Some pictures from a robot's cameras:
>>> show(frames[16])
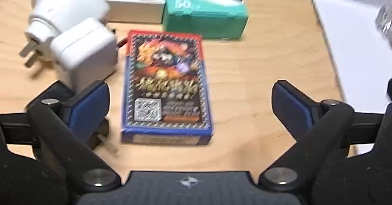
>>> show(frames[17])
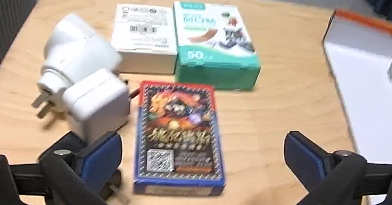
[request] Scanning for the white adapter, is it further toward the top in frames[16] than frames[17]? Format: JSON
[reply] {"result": "yes"}
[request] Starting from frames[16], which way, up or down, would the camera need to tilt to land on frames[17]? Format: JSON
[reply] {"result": "up"}
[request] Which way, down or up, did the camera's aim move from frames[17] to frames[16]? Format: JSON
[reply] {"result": "down"}
